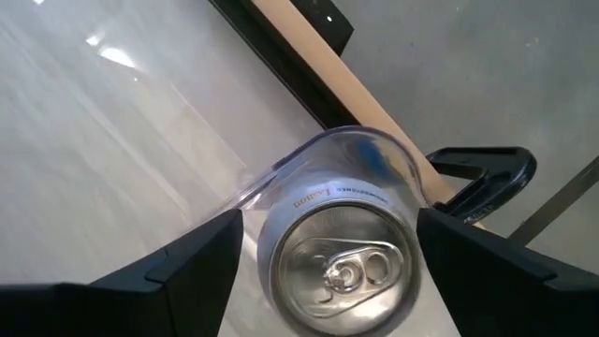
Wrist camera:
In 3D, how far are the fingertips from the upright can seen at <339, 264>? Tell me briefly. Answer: From the fingertips, the distance to the upright can seen at <339, 264> comes to 0.021m.
